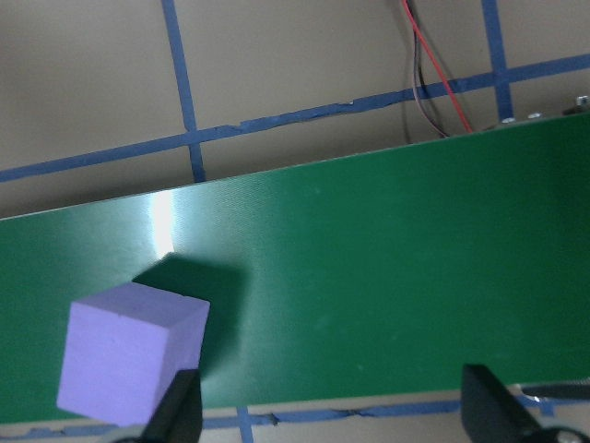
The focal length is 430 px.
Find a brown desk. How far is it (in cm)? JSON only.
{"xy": [304, 65], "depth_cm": 32.7}
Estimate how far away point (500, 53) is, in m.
0.30
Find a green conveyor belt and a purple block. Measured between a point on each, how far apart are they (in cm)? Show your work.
Green conveyor belt: pixel (369, 305), depth ≈ 26.5 cm
Purple block: pixel (130, 354), depth ≈ 23.7 cm
Gap across the image ≈ 13.9 cm
Depth gap = 26.5 - 23.7 = 2.8 cm
Distance = sqrt(gap across the image^2 + depth gap^2) = sqrt(13.9^2 + 2.8^2) = 14.2 cm
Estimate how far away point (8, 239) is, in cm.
30.1
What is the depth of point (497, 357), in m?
0.25
